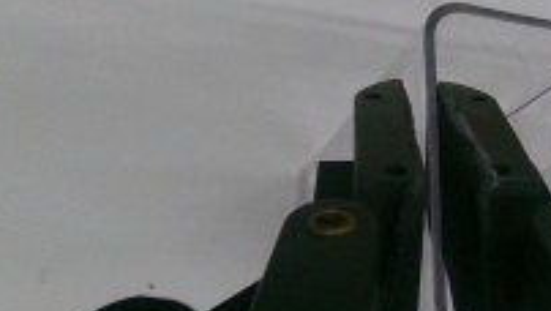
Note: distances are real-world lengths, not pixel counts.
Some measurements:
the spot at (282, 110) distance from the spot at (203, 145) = 2.9cm
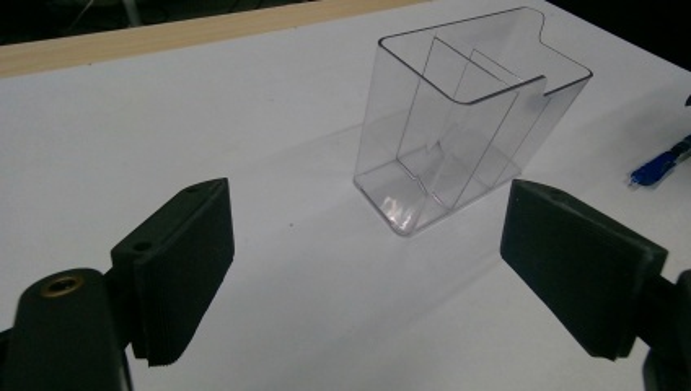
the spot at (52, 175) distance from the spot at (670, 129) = 51.8cm
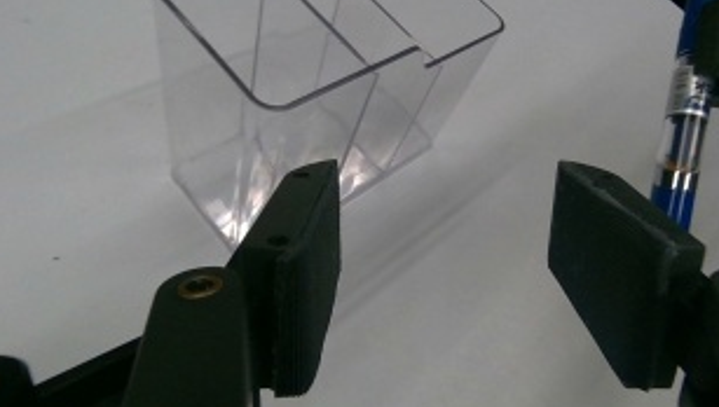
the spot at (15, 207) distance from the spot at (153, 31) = 11.4cm
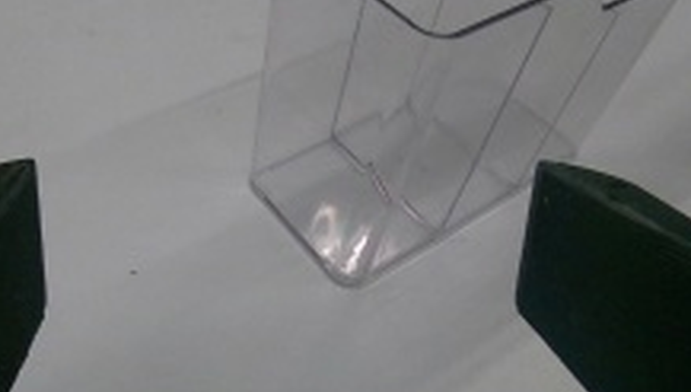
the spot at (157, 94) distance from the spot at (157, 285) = 9.2cm
